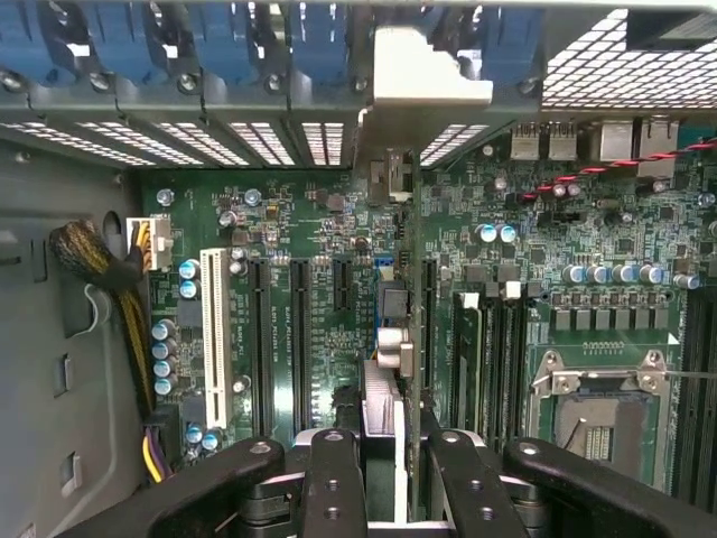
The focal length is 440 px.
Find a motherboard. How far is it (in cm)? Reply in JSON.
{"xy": [553, 288], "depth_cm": 22.5}
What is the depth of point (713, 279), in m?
0.227
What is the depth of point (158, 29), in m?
0.095
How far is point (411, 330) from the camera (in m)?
0.122
